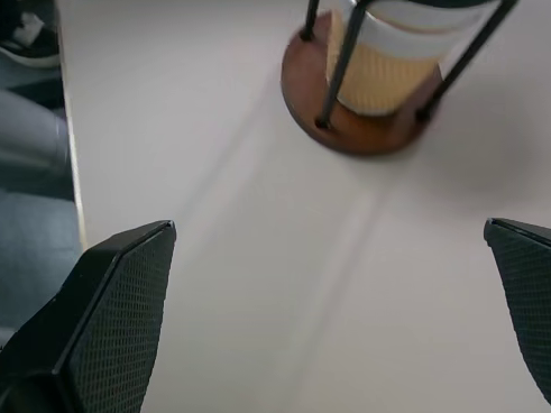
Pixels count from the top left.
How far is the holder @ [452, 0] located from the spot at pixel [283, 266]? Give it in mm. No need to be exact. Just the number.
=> 156
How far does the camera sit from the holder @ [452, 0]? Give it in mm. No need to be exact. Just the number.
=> 155
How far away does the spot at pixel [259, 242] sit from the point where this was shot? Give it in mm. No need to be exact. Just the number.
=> 253
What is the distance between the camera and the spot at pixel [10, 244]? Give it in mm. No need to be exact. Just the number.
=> 1070
